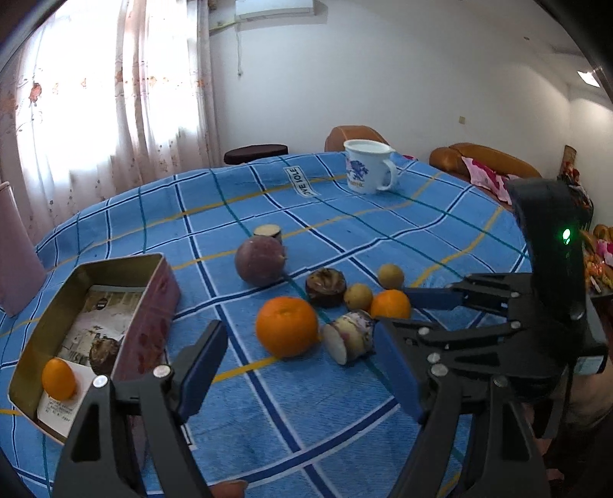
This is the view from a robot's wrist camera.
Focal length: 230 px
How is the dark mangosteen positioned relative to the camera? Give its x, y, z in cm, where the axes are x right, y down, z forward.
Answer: (2.3, 2.2, 20.3)
